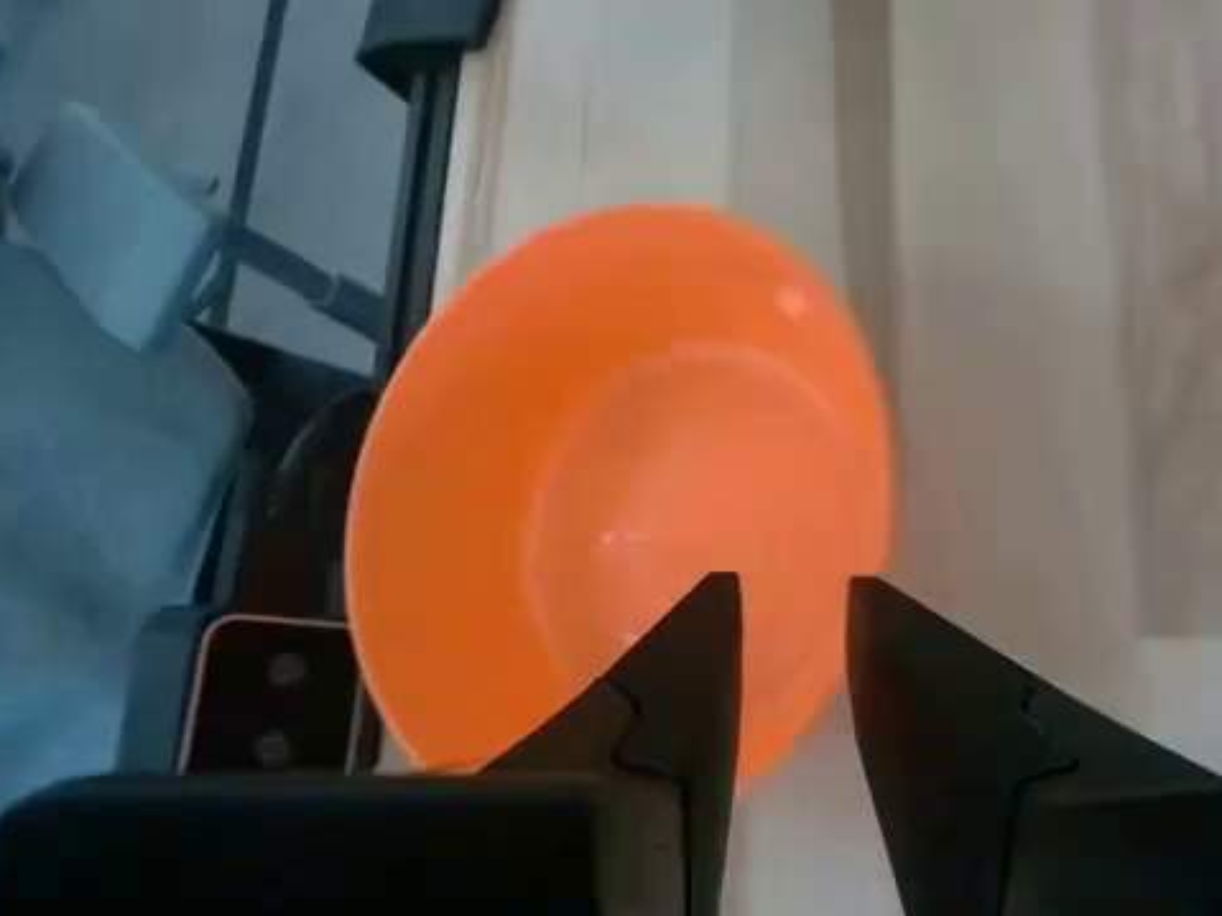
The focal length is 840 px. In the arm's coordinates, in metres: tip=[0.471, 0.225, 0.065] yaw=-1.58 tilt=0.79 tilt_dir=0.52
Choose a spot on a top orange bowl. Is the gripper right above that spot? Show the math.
Top orange bowl: pixel (628, 435)
Where the gripper would land: (912, 648)
Gap right in the picture ≈ -0.057 m
Gap up in the picture ≈ 0.048 m
Picture right, in the arm's axes = (cos(yaw), sin(yaw)) = (cos(-1.58), sin(-1.58)) = (-0.009, -1.000)
Picture up, in the arm's axes = (-sin(yaw), cos(yaw)) = (1.000, -0.009)
Move = gap right × picture right + gap up × picture up = -0.057 × (-0.009, -1.000) + 0.048 × (1.000, -0.009) = (0.049, 0.057) m
Goal = tip + move = (0.471, 0.225) + (0.049, 0.057) = (0.520, 0.282) m
Distance to move = √(0.049² + 0.057²) = 0.075 m
Lined up (within 0.02 m)? 0.075 ≥ 0.02, so no
